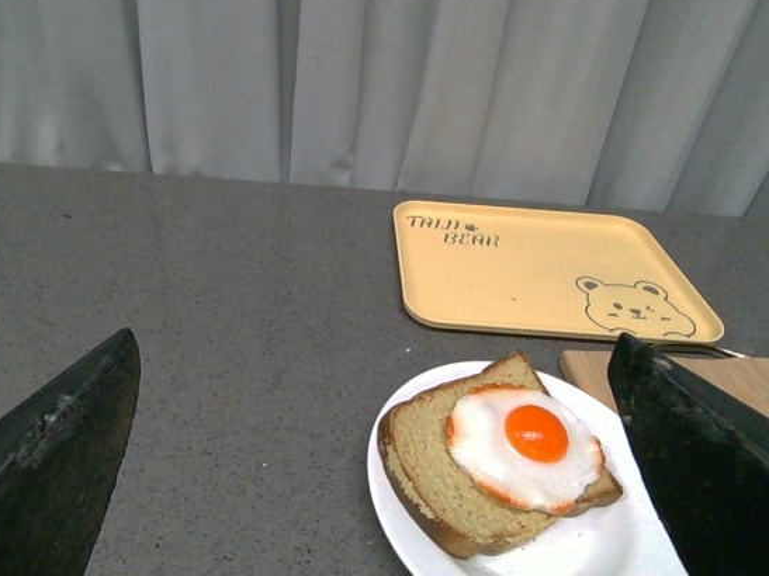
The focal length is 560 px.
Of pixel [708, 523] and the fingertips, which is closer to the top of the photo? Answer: The fingertips.
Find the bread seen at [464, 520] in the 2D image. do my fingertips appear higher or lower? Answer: Higher.
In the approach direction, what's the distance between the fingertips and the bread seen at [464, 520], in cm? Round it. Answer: 11 centimetres.
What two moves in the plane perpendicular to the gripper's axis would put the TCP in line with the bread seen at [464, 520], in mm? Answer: Right 72 millimetres and down 221 millimetres.
